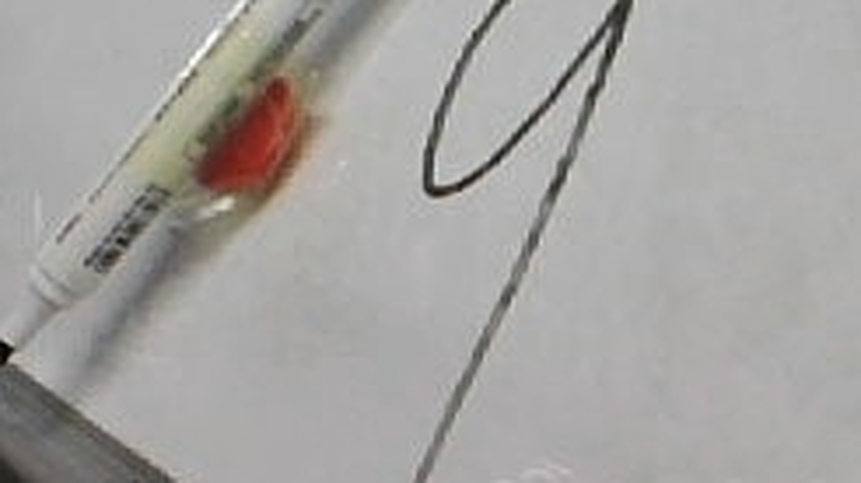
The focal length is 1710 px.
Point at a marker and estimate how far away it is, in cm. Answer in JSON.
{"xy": [225, 120], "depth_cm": 36.4}
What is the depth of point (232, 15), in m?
0.364
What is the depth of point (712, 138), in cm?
29.8
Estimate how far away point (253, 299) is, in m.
0.359
